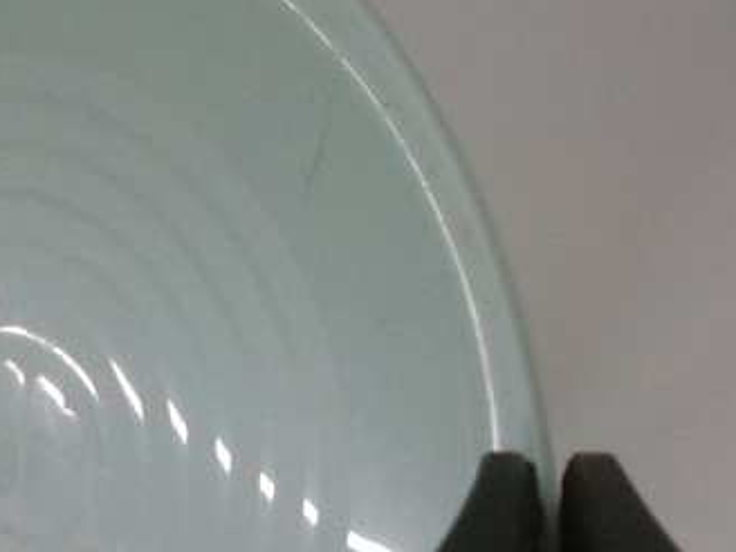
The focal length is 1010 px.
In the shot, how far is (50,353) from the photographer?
0.16m

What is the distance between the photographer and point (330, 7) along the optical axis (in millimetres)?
247

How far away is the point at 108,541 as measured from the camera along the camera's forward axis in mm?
161

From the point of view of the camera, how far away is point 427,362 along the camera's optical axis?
0.14 meters

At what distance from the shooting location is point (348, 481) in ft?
0.49

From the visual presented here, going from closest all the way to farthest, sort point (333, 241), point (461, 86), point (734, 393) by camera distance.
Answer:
point (333, 241)
point (734, 393)
point (461, 86)

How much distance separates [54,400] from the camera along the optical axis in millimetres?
162

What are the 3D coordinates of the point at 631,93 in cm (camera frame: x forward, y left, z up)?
(22.4, -5.9, 4.1)

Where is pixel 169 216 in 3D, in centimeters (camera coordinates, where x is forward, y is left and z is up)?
(15.5, 2.9, 0.9)

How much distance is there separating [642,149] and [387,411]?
0.11m

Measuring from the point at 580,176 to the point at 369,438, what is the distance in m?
0.10

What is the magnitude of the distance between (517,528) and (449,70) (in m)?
0.16

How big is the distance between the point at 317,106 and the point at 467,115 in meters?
0.10

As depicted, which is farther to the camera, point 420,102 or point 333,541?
point 420,102

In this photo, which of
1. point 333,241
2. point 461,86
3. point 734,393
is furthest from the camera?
point 461,86

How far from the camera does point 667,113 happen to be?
0.727ft

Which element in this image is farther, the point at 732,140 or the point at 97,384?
the point at 732,140

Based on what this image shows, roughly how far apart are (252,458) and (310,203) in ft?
0.13

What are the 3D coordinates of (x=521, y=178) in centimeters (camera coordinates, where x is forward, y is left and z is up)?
(23.2, -3.5, 2.3)

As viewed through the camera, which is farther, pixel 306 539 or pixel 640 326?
pixel 640 326

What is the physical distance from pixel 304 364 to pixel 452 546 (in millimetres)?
63

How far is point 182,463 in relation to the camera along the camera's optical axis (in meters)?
0.16

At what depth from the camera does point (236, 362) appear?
0.15 metres
